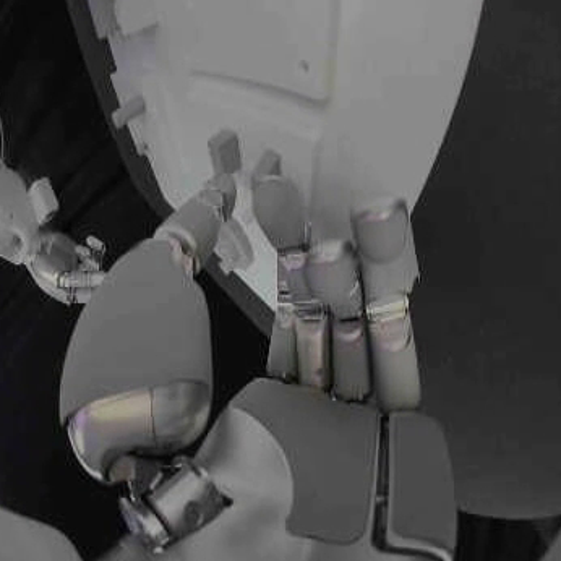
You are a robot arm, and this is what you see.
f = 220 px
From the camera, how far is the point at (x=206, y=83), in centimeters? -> 12.2 centimeters.
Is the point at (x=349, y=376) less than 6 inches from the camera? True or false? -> True.
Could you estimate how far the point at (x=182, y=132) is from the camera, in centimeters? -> 17.3 centimeters.
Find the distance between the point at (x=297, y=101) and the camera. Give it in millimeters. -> 95 millimeters.
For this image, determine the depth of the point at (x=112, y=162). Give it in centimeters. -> 104.1 centimeters.
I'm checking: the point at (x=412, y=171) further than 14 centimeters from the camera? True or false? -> False.
